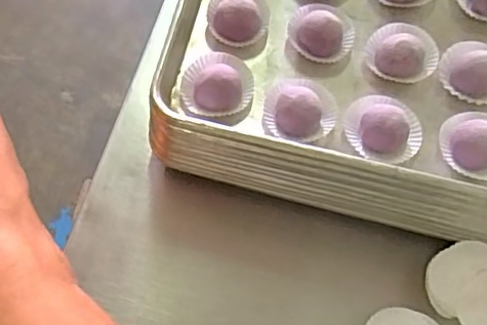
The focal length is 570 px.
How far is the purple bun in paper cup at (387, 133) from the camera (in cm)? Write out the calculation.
Edge pixels: (343, 130), (421, 130)
Actual size ≈ 6.3 cm
Size in pixels = 421 - 343 = 78 px
Depth = focal length * actual size / size in pixels = 570 * 6.3 / 78 = 46.0 cm
